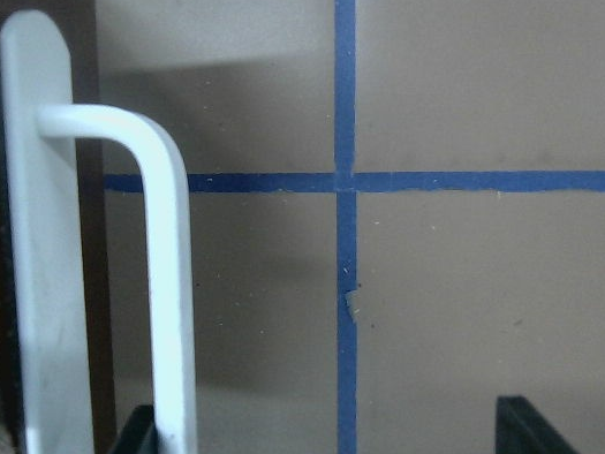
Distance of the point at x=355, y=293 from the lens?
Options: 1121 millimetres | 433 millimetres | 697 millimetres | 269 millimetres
269 millimetres
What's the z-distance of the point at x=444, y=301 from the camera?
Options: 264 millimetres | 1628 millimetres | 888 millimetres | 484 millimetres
264 millimetres
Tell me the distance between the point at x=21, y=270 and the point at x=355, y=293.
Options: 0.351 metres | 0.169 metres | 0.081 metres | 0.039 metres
0.169 metres
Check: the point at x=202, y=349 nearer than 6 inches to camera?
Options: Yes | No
No
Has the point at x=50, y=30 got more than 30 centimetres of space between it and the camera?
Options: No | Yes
No
